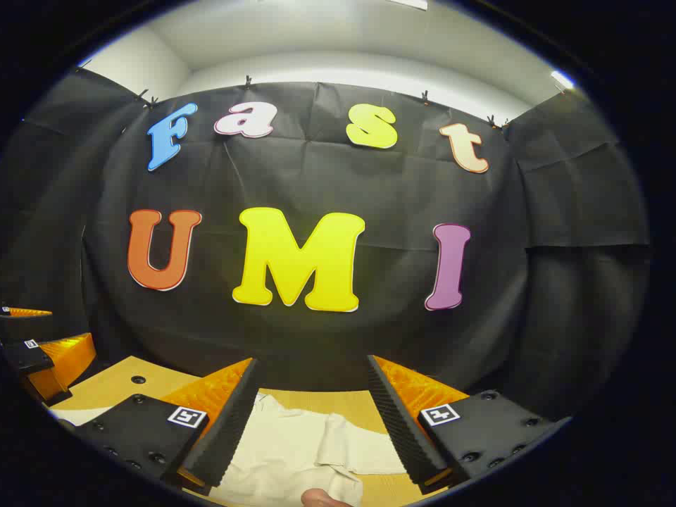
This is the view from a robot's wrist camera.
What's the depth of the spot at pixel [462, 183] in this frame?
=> It's about 76.8cm away.
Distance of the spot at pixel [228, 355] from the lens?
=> Around 60.0cm.
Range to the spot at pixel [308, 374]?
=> I'd estimate 64.1cm.
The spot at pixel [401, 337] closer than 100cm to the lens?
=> yes
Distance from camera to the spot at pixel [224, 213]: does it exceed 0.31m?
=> yes
